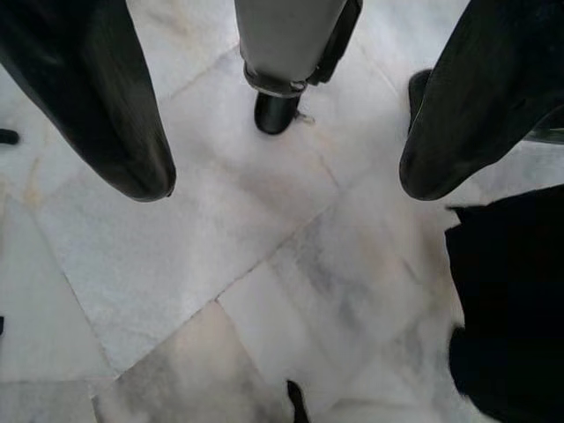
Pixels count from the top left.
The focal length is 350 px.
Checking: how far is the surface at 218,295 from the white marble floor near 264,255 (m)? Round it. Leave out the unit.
0.11
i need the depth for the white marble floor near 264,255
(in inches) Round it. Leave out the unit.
25
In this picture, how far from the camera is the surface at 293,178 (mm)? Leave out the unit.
626
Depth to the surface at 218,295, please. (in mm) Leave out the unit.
627
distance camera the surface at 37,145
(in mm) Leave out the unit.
587
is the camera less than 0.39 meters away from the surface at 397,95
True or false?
False.
